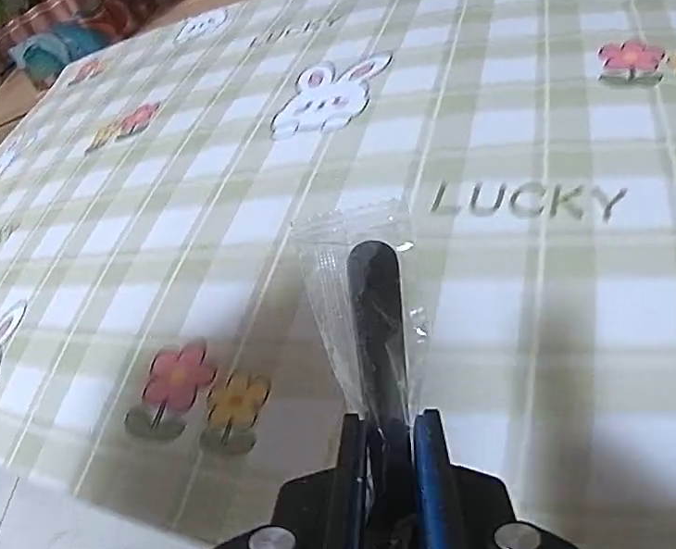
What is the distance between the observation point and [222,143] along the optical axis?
39.5 centimetres

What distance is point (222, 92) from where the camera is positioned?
456 mm

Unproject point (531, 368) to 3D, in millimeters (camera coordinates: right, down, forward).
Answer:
(72, 35, 202)

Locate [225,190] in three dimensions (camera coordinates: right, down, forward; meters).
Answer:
(-0.071, -0.053, 0.353)

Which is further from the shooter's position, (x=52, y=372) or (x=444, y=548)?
(x=52, y=372)

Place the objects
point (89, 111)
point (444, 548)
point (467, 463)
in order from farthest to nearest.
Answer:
point (89, 111)
point (467, 463)
point (444, 548)

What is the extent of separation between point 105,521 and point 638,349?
2.903 feet

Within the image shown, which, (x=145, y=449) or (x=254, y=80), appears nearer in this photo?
(x=145, y=449)

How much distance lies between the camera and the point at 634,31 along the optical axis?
12.58 inches

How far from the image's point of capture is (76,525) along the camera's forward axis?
0.831 meters

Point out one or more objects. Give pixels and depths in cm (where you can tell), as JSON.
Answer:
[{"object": "clear wrapper", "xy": [379, 330]}, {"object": "green checked tablecloth", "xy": [573, 144], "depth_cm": 27.0}]

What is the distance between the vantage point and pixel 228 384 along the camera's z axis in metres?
0.251

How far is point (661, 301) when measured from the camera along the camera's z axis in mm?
198

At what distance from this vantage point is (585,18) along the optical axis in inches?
13.72

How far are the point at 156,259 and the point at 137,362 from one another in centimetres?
7.5

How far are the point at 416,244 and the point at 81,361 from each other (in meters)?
0.198

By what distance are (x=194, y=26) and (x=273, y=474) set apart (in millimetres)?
570

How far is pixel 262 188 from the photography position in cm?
34.0
